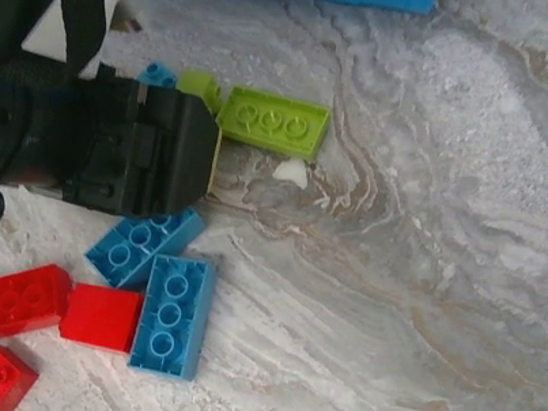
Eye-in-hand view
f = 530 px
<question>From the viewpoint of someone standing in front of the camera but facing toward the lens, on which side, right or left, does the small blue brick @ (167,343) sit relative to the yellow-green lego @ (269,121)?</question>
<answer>right</answer>
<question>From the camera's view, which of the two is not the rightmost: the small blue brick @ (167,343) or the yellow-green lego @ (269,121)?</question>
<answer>the small blue brick</answer>
